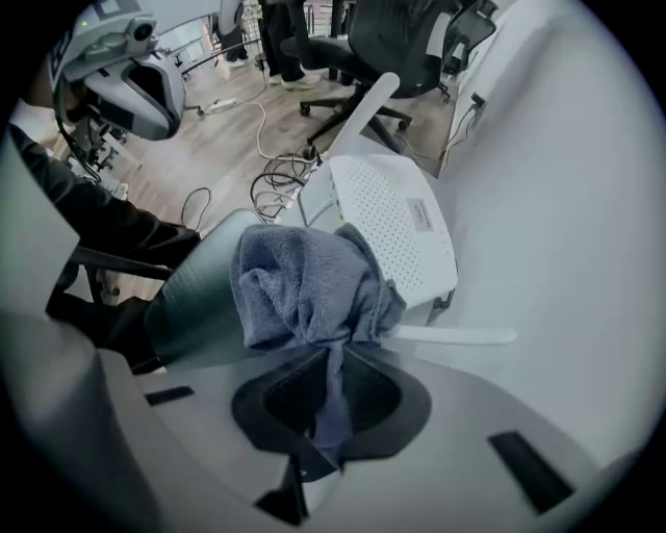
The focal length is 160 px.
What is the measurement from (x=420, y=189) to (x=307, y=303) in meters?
0.177

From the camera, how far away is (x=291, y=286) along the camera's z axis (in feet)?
0.338

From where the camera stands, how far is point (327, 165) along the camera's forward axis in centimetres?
19.7

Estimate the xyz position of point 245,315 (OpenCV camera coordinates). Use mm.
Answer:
(-73, 40, 114)

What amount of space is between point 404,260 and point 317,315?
99 millimetres

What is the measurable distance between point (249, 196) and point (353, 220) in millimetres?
657

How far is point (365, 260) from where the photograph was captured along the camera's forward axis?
104 mm

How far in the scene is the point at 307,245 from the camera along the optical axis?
99mm

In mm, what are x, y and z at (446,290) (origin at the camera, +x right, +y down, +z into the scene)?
(120, 27, 148)

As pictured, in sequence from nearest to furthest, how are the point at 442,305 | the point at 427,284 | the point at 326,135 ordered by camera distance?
the point at 427,284, the point at 442,305, the point at 326,135

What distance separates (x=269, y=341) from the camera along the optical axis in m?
0.110

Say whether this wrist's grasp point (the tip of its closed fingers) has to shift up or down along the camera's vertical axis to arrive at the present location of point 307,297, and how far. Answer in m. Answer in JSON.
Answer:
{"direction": "up", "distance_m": 0.033}

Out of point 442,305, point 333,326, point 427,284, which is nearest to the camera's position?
point 333,326

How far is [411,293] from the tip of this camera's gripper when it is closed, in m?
0.092

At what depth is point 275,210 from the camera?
59.9 centimetres

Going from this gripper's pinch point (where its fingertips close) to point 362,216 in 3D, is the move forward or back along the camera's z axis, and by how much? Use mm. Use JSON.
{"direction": "forward", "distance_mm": 42}

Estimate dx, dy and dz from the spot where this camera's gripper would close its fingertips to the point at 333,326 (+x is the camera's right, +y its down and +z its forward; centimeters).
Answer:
(0.6, -1.5, -1.0)

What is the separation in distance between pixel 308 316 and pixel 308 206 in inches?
5.26

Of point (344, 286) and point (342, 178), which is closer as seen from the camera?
point (344, 286)

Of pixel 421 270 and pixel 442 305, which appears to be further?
pixel 442 305

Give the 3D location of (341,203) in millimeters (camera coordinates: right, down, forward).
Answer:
(6, -62, 149)

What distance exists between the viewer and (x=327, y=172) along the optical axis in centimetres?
19.4

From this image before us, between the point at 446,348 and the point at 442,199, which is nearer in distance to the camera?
the point at 446,348

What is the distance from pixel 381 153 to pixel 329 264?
0.222 meters

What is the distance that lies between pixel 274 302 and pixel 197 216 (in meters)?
0.809

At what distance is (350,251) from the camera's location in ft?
0.334

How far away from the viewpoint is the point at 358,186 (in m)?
0.154
